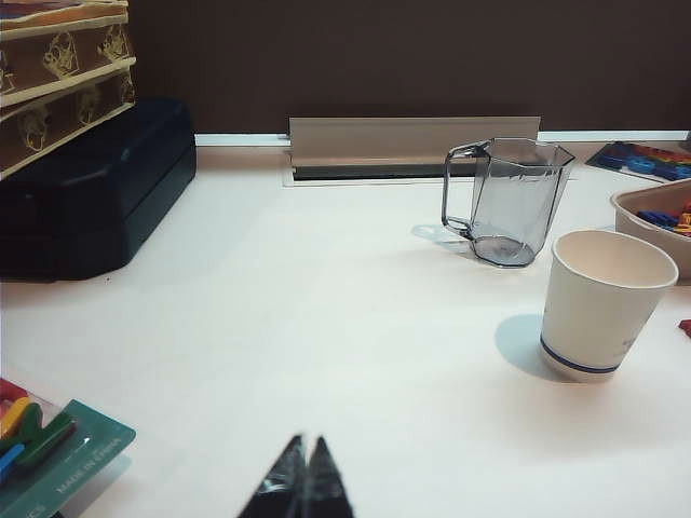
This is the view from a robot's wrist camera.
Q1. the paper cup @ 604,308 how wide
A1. approximately 65 mm

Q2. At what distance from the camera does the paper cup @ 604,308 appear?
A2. approximately 295 mm

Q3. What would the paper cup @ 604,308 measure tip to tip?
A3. approximately 104 mm

